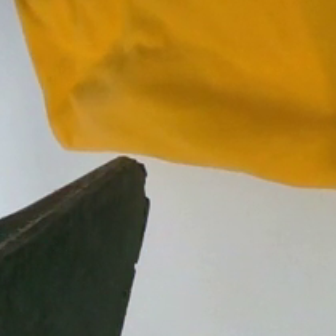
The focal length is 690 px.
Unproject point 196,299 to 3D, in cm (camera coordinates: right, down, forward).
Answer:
(1.6, 6.6, 36.6)

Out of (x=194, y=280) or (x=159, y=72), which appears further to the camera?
(x=194, y=280)

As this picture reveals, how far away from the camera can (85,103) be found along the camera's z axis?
37.9 cm

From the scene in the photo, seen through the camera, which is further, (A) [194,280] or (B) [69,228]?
(A) [194,280]

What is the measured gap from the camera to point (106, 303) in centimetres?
13.5

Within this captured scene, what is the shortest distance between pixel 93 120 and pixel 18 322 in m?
0.279

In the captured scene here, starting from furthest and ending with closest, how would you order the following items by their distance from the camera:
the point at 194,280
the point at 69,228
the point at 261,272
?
1. the point at 194,280
2. the point at 261,272
3. the point at 69,228

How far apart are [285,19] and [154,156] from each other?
118mm

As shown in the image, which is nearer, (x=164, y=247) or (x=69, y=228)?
(x=69, y=228)

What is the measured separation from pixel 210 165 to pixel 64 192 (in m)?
0.188

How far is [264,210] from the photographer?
12.19 inches

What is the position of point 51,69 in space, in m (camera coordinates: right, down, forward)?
(-0.061, -0.055, 0.401)

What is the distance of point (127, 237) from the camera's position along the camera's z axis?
0.477 feet

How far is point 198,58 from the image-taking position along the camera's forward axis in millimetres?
302

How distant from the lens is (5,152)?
507 mm

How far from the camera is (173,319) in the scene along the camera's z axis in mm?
387

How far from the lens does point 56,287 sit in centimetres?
11.4

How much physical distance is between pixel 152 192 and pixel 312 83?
5.64 inches

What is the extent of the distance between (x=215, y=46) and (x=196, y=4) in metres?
0.020

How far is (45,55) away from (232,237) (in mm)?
152

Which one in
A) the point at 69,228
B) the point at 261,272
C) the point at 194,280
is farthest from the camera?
the point at 194,280

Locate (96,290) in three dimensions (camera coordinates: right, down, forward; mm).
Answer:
(-11, 21, 130)

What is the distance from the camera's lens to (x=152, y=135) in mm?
337
